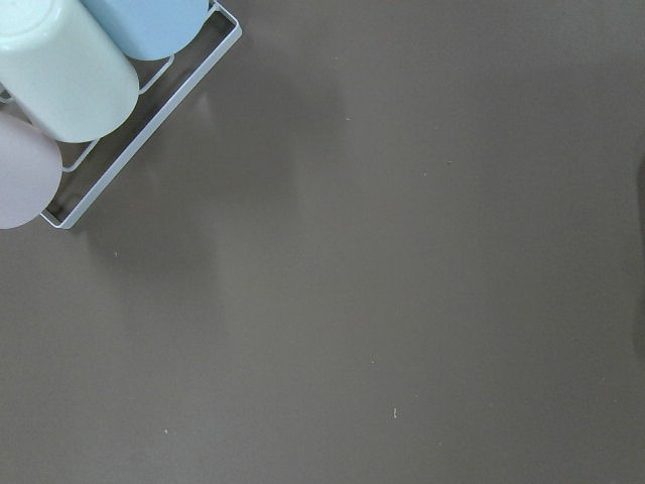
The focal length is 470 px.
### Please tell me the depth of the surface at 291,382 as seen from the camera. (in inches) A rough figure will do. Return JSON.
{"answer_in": 15}

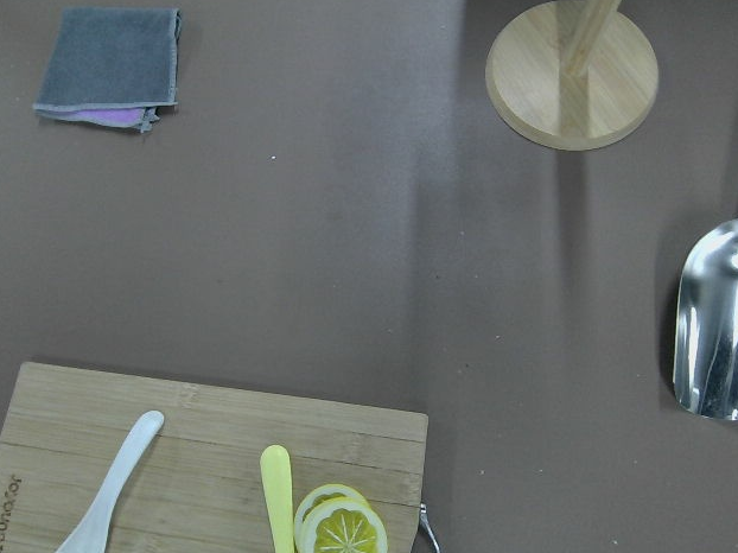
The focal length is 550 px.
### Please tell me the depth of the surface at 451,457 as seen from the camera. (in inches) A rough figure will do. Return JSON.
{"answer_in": 16}

